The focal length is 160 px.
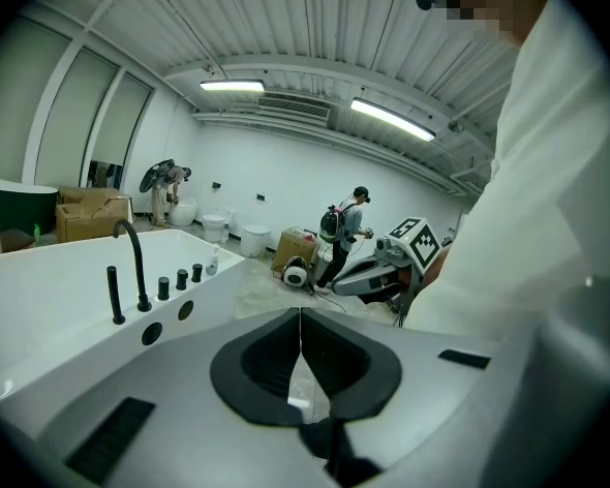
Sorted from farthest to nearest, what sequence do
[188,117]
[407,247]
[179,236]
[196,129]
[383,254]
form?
[196,129] > [188,117] > [179,236] > [383,254] > [407,247]

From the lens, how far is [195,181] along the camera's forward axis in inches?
118.96

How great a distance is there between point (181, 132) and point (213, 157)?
0.957m

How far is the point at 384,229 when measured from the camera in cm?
302.4

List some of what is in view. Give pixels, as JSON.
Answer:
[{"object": "tub", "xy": [31, 314]}]

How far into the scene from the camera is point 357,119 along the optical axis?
7.154 ft

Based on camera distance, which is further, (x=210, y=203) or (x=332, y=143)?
(x=210, y=203)

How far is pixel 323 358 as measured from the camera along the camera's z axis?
8.5 cm

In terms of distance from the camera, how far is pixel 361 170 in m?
2.833

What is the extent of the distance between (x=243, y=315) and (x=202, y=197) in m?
3.059

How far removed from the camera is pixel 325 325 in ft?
0.278

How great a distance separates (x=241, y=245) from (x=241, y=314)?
1.556 meters

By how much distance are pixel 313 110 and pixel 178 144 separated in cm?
295.8

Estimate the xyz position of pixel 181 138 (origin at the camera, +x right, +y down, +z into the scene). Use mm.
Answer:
(-2713, -2312, 2433)

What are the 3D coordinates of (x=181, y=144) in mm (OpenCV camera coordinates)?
(-2742, -2198, 2511)

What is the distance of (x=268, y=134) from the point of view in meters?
2.781

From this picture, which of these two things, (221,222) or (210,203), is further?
(210,203)

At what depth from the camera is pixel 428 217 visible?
2920mm
